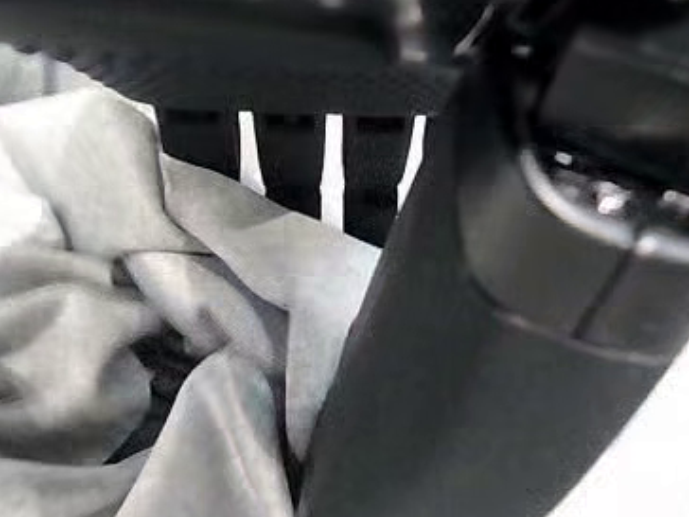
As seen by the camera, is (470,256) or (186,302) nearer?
(470,256)

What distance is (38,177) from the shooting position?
11.7cm

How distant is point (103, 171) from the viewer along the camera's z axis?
112 millimetres

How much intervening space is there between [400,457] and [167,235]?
0.06 meters

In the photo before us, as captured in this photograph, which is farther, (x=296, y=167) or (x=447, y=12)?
(x=296, y=167)

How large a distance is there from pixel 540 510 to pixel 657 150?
0.141 feet

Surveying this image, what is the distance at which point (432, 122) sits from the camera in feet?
0.20

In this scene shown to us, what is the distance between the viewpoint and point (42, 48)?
64mm

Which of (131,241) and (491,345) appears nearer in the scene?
(491,345)

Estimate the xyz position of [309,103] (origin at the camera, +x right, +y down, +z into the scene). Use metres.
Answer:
(-0.005, -0.020, 0.077)

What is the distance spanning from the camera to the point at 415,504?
6.8 centimetres

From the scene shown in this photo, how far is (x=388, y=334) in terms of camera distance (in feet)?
0.20

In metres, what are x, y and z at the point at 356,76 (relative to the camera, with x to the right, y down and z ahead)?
(0.001, -0.020, 0.066)

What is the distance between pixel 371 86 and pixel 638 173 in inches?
1.23

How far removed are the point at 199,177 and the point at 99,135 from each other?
24 millimetres

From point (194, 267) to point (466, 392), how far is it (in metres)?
0.06

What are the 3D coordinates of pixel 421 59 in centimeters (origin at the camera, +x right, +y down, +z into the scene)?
(0.8, -2.1, 6.1)

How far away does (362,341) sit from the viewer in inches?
2.64

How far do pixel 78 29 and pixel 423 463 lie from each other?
0.190 feet

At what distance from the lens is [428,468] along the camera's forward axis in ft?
0.21

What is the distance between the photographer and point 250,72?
0.07m
